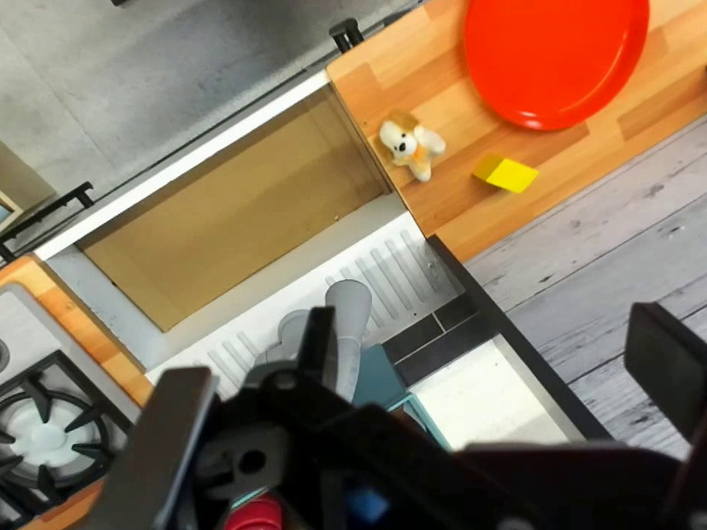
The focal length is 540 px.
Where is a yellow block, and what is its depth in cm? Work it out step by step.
Position in the image: (506, 174)
Edge pixels: (479, 163), (530, 183)
Apparent size = sqrt((530 - 479)^2 + (183 - 163)^2) = 55 px
Actual size ≈ 5.3 cm
Depth = focal length * actual size / apparent size = 540 * 5.3 / 55 = 52.0 cm
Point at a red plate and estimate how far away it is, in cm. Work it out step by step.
Position in the image: (551, 48)
Edge pixels: (468, 65), (635, 65)
Apparent size = 635 - 468 = 167 px
Actual size ≈ 16.3 cm
Depth = focal length * actual size / apparent size = 540 * 16.3 / 167 = 52.7 cm
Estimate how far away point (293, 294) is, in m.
0.562
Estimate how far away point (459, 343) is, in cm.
51.4
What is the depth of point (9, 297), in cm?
49.9
